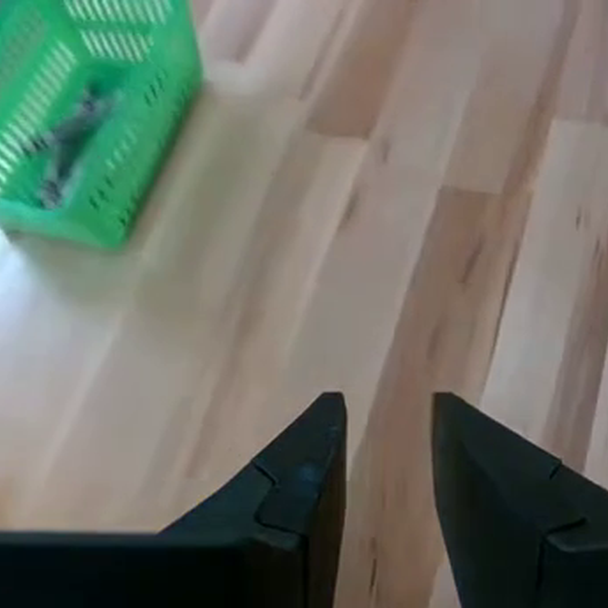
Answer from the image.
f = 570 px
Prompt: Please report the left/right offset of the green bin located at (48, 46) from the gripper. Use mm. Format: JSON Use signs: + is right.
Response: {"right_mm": -186}

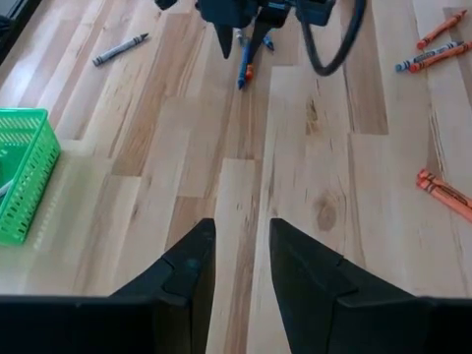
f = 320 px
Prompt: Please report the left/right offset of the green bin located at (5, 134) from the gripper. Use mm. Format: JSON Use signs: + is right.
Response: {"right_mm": -265}

